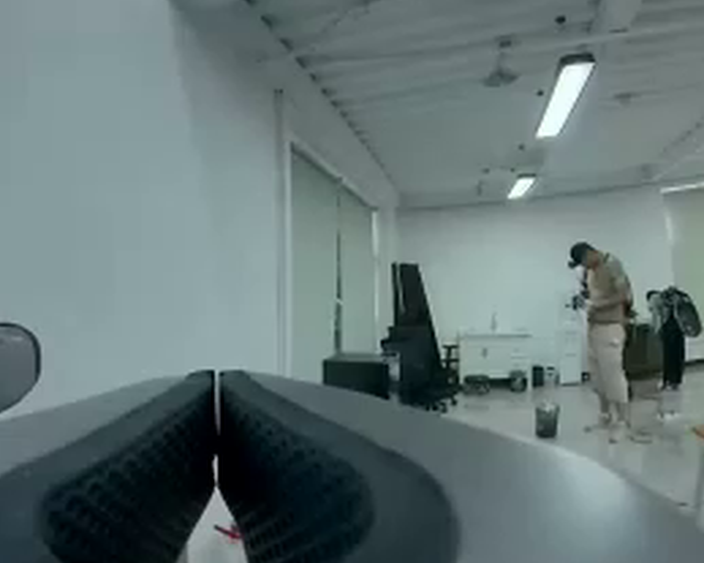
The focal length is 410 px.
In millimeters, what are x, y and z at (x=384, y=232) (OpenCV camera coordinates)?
(467, -670, 5944)

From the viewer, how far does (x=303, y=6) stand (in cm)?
182.5

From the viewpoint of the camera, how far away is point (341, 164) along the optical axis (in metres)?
3.859

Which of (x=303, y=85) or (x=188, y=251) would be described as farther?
(x=303, y=85)

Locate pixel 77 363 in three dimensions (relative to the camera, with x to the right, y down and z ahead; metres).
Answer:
(-0.735, 0.269, 1.001)

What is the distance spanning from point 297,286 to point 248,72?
169.7cm

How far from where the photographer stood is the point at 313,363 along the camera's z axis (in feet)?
11.944

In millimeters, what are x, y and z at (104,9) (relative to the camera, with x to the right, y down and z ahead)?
(-758, -860, 955)

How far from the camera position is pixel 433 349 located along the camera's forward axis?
5586mm

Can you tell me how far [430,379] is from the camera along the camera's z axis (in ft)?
16.105

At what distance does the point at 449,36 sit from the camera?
224.6cm

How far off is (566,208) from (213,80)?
5470mm

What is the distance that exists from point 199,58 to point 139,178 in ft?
2.285

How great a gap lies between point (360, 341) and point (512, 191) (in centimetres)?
265.1

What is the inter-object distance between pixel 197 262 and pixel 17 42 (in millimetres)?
1048

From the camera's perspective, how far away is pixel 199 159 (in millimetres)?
1553

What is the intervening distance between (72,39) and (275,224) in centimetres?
154.2

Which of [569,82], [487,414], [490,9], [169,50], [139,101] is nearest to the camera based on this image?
[139,101]

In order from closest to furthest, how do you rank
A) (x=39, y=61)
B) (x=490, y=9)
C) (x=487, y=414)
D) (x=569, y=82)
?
(x=39, y=61) → (x=490, y=9) → (x=569, y=82) → (x=487, y=414)

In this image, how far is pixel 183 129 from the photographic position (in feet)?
4.676

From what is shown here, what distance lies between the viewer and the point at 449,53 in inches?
95.92

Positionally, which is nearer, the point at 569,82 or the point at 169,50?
the point at 169,50

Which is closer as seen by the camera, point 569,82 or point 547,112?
point 569,82
